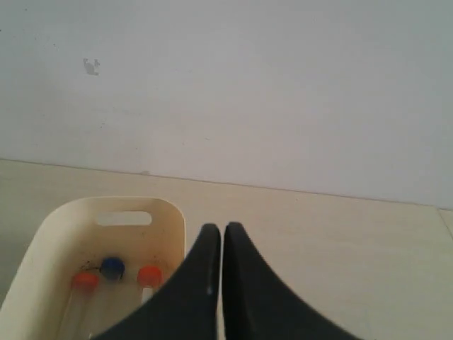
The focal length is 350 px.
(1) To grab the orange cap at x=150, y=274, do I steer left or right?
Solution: left
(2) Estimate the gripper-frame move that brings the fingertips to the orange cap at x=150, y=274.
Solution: Left 10.7 centimetres, down 27.6 centimetres, forward 32.3 centimetres
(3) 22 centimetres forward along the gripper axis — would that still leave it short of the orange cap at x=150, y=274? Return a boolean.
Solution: True
